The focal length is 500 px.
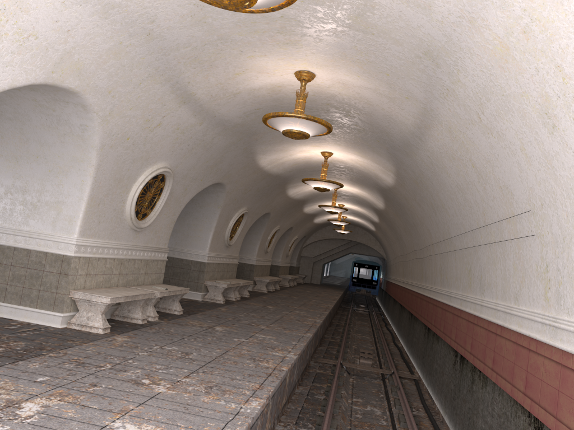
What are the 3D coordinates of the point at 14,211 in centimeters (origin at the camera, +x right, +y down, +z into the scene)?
(-383, -4, 698)

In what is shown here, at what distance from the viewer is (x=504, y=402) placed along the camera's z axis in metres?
5.73

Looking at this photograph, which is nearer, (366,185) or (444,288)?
(444,288)

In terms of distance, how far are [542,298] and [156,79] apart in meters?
5.04

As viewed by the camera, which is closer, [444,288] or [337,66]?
[337,66]

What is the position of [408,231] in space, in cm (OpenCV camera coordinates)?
(366, 50, 1499)

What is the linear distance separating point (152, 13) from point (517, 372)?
5.28m

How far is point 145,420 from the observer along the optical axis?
377cm

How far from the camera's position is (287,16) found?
216 inches

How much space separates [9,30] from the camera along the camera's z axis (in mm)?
4298

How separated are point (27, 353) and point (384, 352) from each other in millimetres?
11511

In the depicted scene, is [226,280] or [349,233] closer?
[226,280]

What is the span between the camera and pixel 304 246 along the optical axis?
102 ft

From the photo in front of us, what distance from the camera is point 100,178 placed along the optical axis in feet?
22.7

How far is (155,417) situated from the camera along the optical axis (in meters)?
3.86

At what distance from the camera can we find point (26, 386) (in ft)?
13.6

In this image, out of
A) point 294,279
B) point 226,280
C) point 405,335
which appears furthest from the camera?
point 294,279

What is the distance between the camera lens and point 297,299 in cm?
1749

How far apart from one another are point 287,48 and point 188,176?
3.96 meters

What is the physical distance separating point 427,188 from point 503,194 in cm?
382

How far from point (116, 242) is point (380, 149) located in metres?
5.23

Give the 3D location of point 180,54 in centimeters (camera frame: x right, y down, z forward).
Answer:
(-130, -195, 603)

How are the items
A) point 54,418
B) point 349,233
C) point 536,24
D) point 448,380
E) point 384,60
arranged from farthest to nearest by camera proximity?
point 349,233
point 448,380
point 384,60
point 54,418
point 536,24
